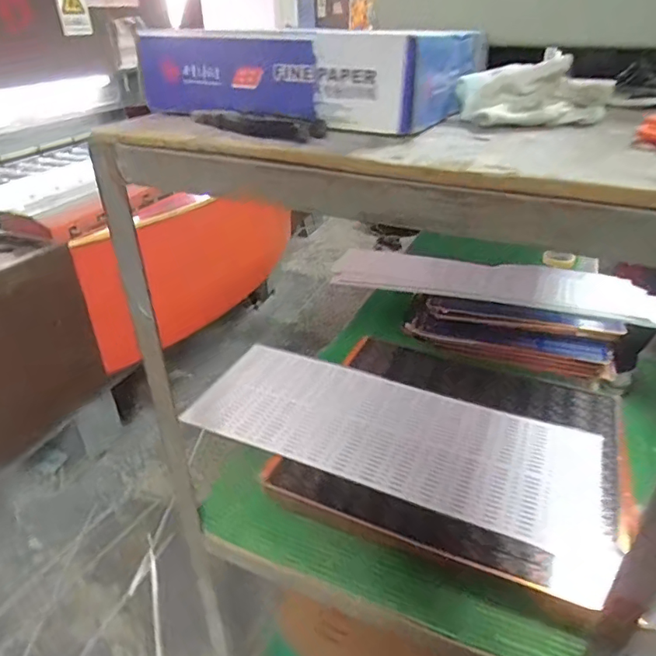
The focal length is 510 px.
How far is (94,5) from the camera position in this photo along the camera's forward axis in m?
2.142

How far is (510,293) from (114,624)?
1388 mm

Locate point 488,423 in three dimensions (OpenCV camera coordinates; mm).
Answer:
(309, 185, 976)

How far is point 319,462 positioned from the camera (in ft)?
3.002

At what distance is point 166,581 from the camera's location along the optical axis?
1495 millimetres

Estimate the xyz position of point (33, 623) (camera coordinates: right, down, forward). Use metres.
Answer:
(-0.816, 0.820, 1.406)

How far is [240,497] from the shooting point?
88.3 centimetres

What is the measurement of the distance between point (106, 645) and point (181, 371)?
129.1 centimetres

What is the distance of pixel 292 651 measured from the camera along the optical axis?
1.219 meters

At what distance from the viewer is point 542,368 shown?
1.189m

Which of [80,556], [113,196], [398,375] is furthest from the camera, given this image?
[80,556]

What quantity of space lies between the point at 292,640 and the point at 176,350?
153.1cm

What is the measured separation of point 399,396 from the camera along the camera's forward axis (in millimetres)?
1018

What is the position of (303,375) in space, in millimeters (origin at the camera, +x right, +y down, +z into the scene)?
(-53, 104, 1099)

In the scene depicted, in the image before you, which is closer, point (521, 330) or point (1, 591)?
point (521, 330)

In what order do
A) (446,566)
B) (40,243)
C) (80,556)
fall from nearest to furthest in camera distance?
(446,566) → (40,243) → (80,556)

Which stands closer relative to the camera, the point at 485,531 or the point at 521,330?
the point at 485,531

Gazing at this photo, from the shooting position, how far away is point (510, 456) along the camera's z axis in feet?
2.938

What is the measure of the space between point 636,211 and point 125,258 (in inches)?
18.95

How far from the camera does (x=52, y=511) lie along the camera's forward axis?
1.725 metres

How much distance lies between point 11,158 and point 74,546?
1.668m

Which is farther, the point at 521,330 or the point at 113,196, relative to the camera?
the point at 521,330

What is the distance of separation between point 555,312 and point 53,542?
1.657m
